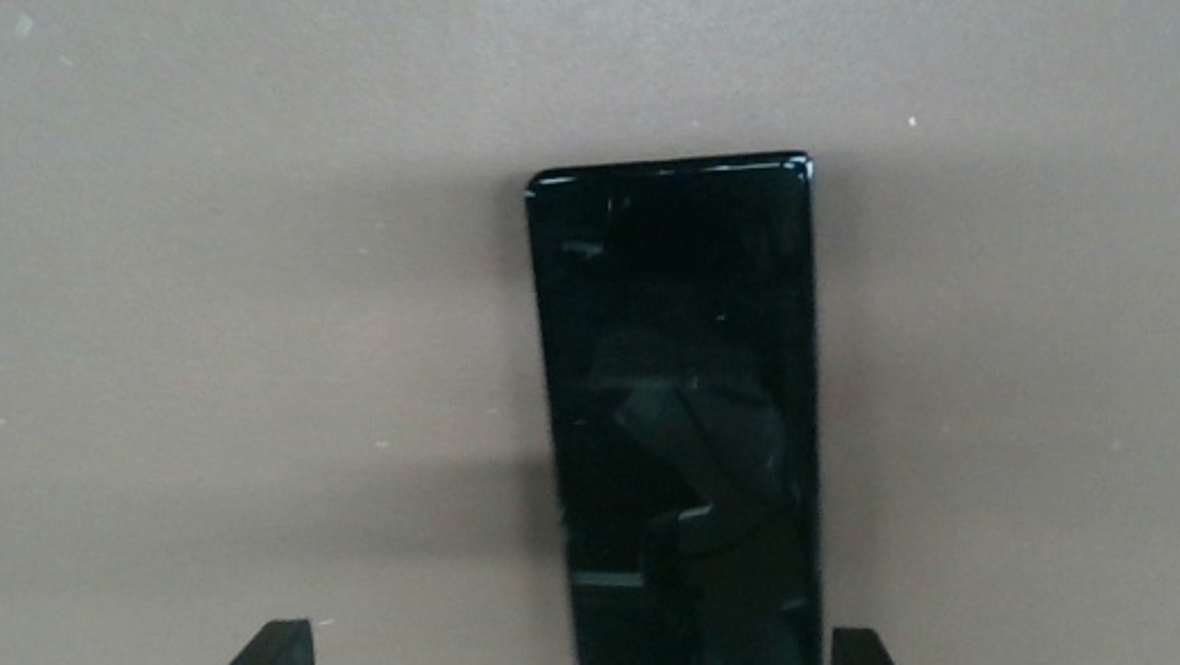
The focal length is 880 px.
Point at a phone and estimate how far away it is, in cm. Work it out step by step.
Pixel: (670, 266)
Opposite edges: (551, 434), (816, 427)
Span in pixels = sqrt((816 - 551)**2 + (434 - 427)**2) = 265 px
True span ~ 7.0 cm
Depth = focal length * true span / span in pixels = 880 * 7.0 / 265 = 23.2 cm
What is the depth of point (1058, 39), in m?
0.210
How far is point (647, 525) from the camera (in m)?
0.241
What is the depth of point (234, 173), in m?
0.227
